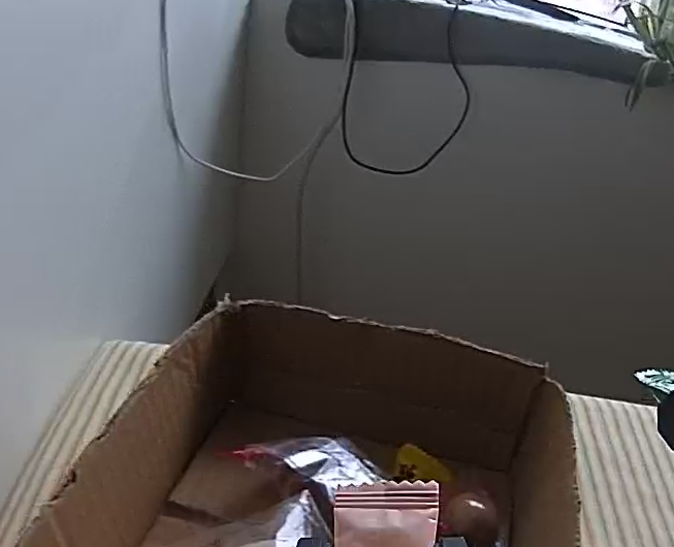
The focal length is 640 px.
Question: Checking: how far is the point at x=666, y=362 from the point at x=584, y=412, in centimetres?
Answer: Around 51.6 centimetres.

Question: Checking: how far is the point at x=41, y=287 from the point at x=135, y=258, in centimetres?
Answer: Around 14.1 centimetres.

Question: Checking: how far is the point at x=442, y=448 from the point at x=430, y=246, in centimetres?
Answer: Around 45.2 centimetres.

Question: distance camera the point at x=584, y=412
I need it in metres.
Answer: Around 0.349 metres.

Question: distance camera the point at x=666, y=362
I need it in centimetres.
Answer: Around 77.0 centimetres.

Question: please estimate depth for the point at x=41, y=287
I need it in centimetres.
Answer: Around 29.7 centimetres.

